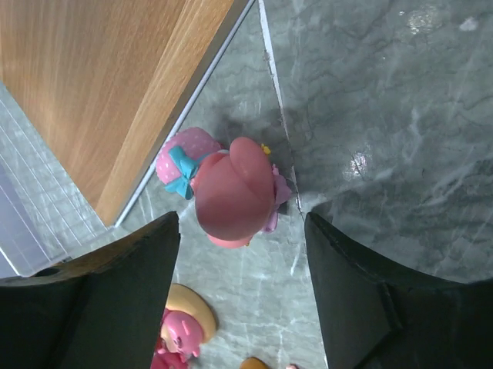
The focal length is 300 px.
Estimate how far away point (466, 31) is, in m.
0.09
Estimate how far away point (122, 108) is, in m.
0.18
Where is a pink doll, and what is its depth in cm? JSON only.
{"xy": [240, 190], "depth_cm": 12.7}
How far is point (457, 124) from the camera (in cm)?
9.9
